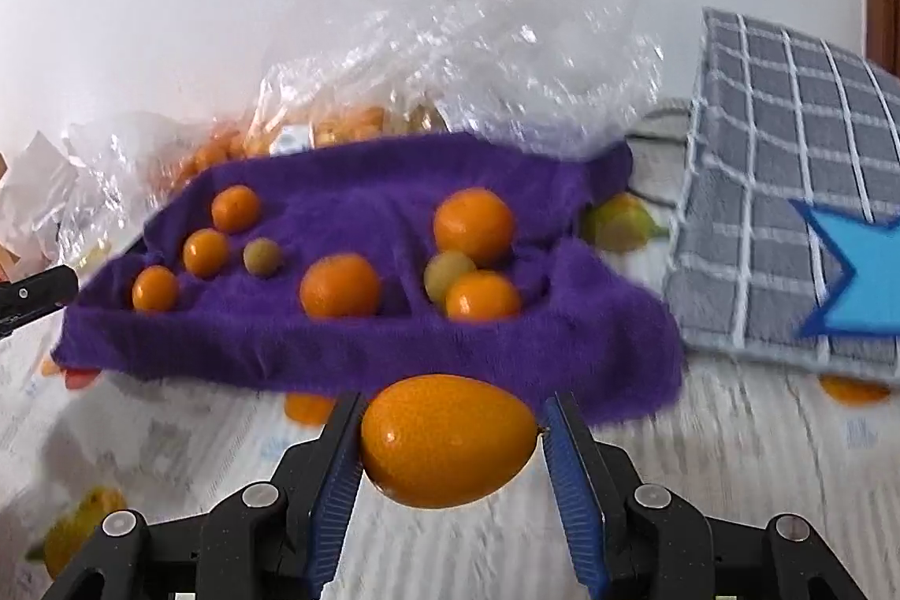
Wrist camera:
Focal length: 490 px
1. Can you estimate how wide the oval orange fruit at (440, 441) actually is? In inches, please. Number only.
1.5
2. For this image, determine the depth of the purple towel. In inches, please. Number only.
6.7
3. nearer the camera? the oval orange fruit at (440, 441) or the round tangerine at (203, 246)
oval orange fruit
